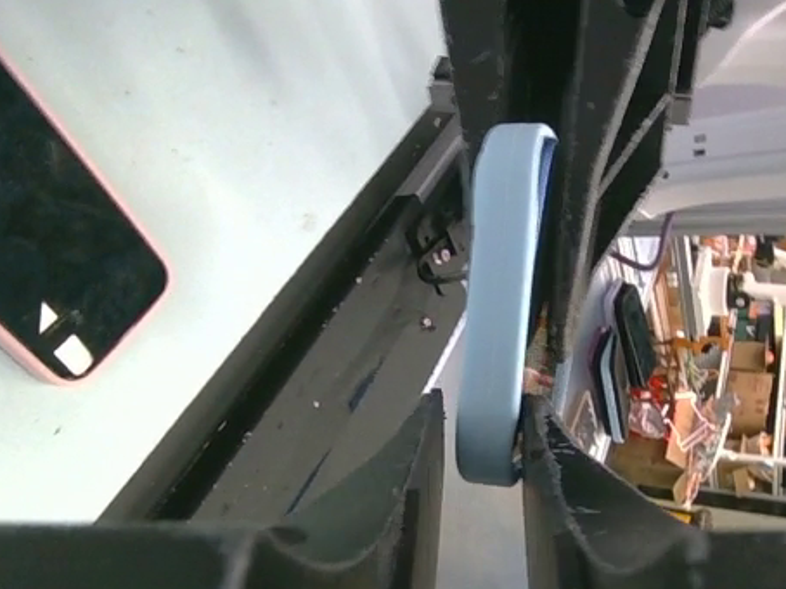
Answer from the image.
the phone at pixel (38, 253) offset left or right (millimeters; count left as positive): 177
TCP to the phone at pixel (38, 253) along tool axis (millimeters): 111
